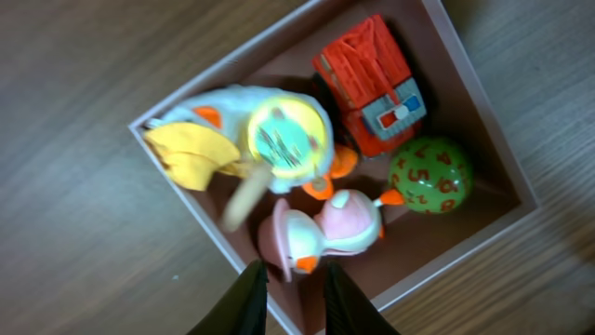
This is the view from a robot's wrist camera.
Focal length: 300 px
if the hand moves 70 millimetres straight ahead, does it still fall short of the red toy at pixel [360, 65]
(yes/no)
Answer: yes
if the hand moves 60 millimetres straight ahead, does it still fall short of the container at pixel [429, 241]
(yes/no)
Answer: yes
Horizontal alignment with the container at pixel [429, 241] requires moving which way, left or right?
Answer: right
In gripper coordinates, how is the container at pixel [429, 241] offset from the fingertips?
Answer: right by 102 millimetres / down by 82 millimetres / forward by 114 millimetres
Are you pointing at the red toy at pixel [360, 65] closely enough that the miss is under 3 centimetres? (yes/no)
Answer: no
